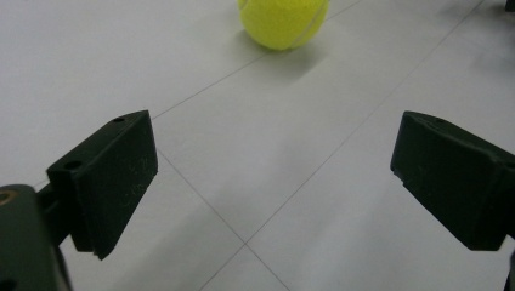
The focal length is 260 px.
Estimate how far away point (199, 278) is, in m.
0.116
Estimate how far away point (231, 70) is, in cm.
19.5
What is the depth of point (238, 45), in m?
0.212
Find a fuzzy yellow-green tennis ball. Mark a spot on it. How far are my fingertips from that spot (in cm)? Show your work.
Where the fingertips would meet: pixel (269, 134), depth ≈ 10.8 cm
Fuzzy yellow-green tennis ball: pixel (281, 22), depth ≈ 17.4 cm
Forward = object depth - fingertip depth = 17.4 - 10.8 = 6.6 cm
Right of the fingertips ≈ 1.1 cm
Down from the fingertips ≈ -7.7 cm
Distance = √(forward² + right² + down²) = √(6.6² + 1.1² + (-7.7)²) = 10.2 cm
